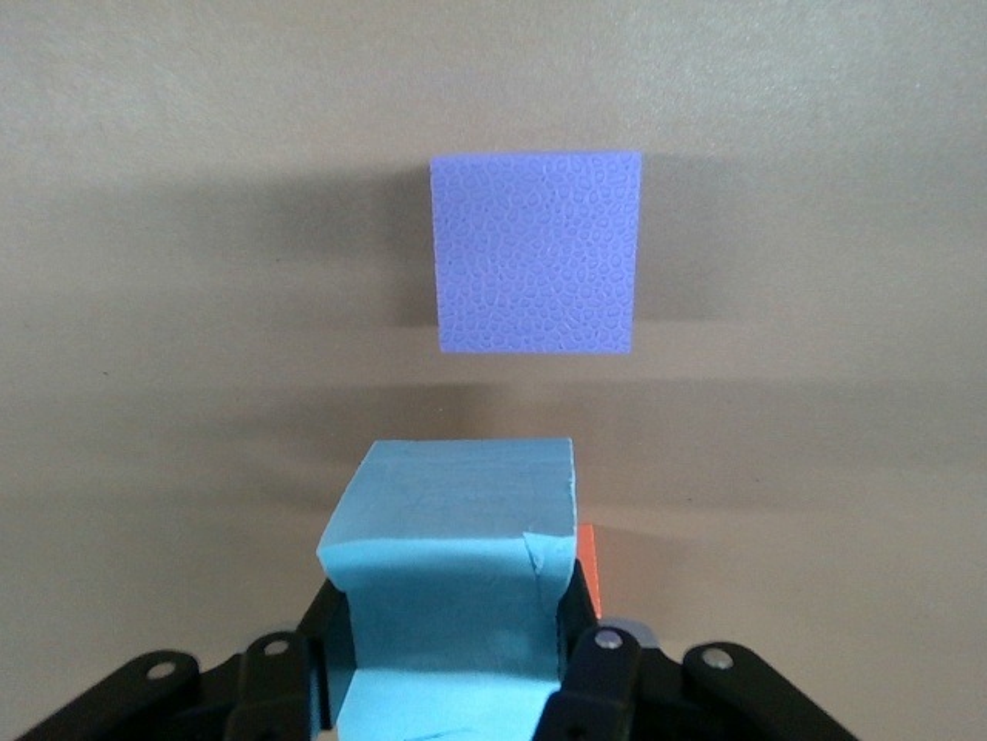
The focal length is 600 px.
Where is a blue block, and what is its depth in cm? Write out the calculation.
Location: (448, 544)
Edges: (343, 590), (563, 590)
Apparent size = 563 − 343 = 220 px
Physical size ≈ 5.1 cm
Distance = focal length × physical size ÷ apparent size = 600 × 5.1 ÷ 220 = 13.9 cm
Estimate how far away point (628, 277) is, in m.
0.17
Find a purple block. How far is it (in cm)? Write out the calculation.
Location: (535, 230)
Edges: (435, 252), (634, 252)
Apparent size = 634 − 435 = 199 px
Physical size ≈ 5.8 cm
Distance = focal length × physical size ÷ apparent size = 600 × 5.8 ÷ 199 = 17.5 cm
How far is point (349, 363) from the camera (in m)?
0.26
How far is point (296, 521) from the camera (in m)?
0.30
